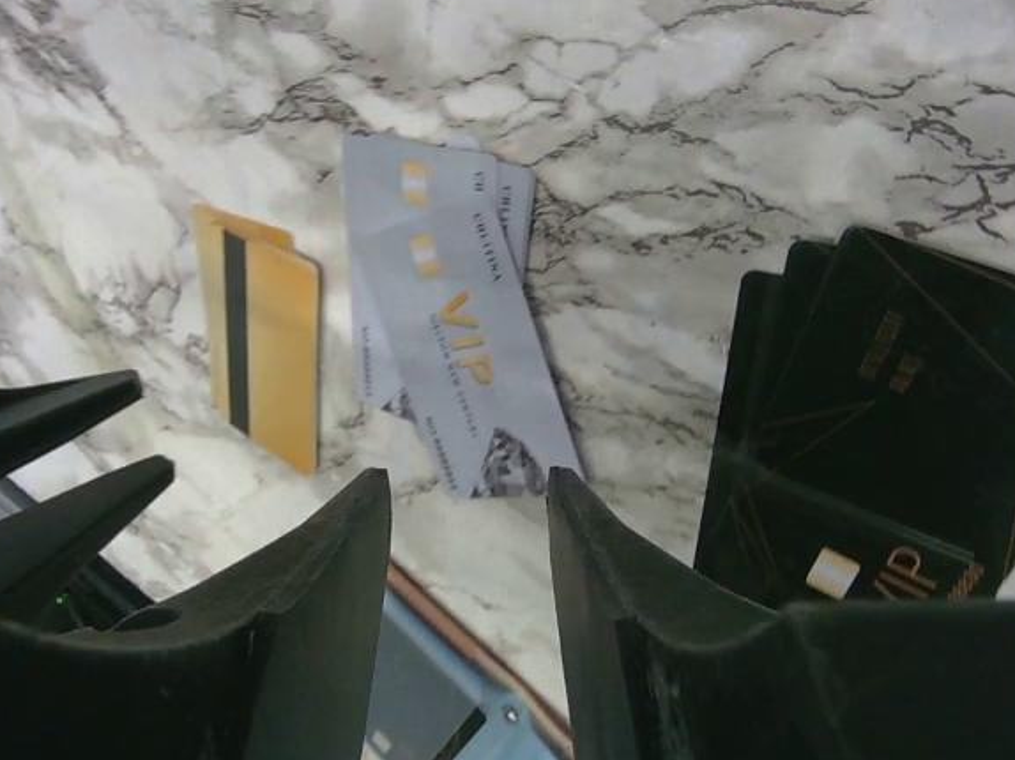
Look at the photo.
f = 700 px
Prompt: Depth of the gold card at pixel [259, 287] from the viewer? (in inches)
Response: 9.6

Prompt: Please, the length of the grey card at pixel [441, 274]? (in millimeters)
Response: 87

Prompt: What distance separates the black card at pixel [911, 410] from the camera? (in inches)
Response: 5.4

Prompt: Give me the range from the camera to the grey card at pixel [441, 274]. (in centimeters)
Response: 19.3

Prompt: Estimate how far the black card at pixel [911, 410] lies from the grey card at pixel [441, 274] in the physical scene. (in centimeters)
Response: 11.8

